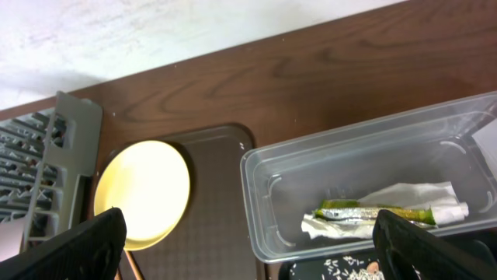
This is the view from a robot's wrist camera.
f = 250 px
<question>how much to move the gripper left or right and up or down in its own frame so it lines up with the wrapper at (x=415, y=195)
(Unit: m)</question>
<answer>You'd move 0.215 m to the right and 0.127 m down.</answer>
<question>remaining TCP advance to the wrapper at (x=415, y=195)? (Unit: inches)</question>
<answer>About 7.5 in.</answer>
